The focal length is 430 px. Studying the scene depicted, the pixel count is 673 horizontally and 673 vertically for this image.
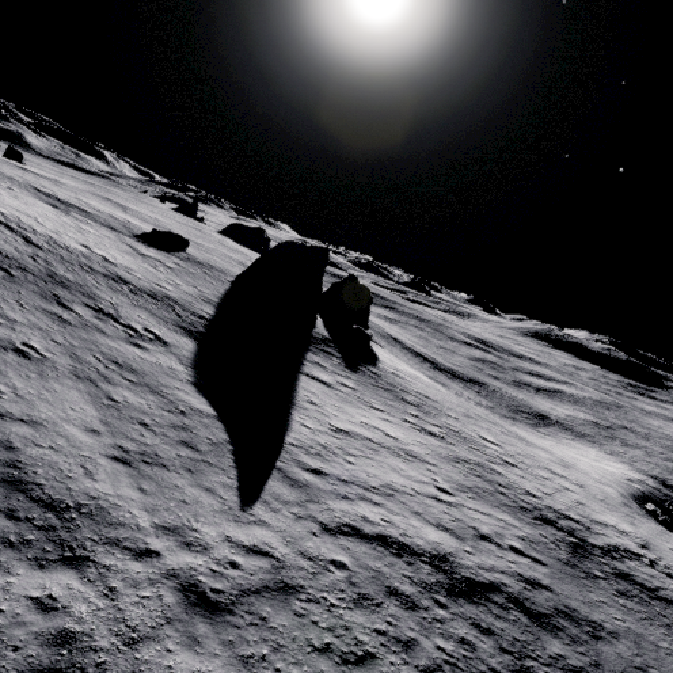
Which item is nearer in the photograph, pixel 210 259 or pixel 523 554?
pixel 523 554

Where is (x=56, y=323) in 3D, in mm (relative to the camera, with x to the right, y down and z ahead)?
(-9751, -337, 15647)

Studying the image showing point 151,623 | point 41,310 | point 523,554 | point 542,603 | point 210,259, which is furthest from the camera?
point 210,259

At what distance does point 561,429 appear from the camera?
7428 cm

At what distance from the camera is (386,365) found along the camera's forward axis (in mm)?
35999

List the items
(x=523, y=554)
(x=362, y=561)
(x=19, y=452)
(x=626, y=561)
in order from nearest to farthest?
(x=19, y=452), (x=362, y=561), (x=523, y=554), (x=626, y=561)

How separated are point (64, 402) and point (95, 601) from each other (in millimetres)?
6278

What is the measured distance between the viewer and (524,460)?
25579 millimetres

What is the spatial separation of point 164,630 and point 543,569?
12.4m

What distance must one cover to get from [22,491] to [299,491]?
6758 mm

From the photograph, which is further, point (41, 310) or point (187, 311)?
point (187, 311)

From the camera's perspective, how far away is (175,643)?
6901 millimetres

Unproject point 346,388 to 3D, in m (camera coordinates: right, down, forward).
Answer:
(0.63, 3.10, 24.39)

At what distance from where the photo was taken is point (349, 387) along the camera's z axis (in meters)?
24.9

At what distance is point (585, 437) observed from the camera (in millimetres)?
73987

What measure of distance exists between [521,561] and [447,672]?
6791 millimetres

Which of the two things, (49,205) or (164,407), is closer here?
(164,407)

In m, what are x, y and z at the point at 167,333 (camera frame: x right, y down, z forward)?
(-7.60, -0.02, 20.05)

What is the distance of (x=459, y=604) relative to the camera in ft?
34.3

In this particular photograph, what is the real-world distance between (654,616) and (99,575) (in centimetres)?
1737

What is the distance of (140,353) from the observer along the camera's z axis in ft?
54.9

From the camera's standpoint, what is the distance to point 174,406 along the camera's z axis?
14.2 metres

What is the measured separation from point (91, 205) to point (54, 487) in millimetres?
40482
